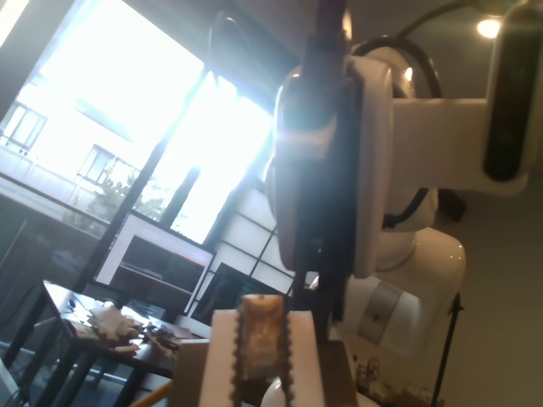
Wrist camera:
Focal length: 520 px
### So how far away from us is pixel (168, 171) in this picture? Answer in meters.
around 3.57 metres

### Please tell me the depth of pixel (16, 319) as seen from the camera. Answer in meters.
around 2.76 metres

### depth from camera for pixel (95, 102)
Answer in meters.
around 3.25 metres

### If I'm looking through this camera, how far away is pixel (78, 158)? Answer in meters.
around 3.25 metres

